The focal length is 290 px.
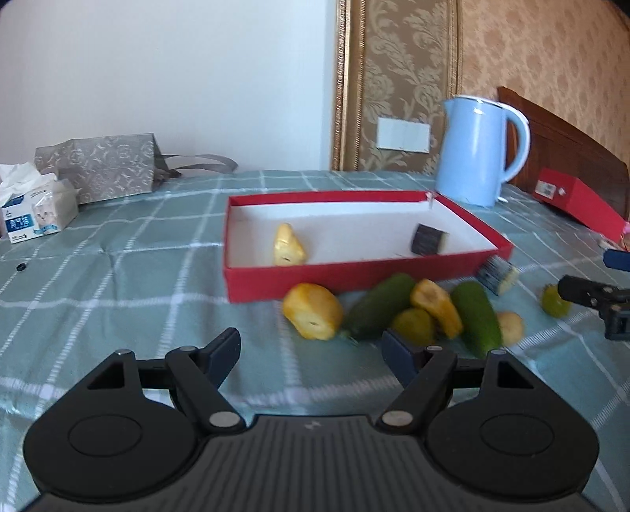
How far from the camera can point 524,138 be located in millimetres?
472

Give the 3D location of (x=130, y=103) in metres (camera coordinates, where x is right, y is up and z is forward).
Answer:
(-0.520, 0.457, 0.640)

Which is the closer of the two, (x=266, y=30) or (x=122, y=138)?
(x=122, y=138)

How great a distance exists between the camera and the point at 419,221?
0.414m

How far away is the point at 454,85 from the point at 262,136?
62.2cm

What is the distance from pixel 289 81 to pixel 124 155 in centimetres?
50.6

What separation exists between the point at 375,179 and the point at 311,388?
58.6 cm

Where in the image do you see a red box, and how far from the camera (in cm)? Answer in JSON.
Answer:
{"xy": [354, 275], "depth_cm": 24.8}

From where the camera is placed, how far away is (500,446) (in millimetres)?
43

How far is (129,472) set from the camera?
1.46 inches

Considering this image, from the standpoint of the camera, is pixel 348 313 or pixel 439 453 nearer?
pixel 439 453

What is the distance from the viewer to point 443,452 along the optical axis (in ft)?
0.151

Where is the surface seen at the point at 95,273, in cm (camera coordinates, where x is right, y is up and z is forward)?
(-23.9, -1.2, 26.3)

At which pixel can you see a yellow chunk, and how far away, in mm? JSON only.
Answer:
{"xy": [312, 310], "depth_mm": 203}

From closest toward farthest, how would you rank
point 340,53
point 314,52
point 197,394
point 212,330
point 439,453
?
point 439,453
point 197,394
point 212,330
point 340,53
point 314,52

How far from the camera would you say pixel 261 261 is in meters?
0.296

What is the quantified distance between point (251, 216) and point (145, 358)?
25.3 centimetres

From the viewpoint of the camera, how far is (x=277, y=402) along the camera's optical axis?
0.517 ft

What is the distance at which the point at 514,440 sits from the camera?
0.044 m
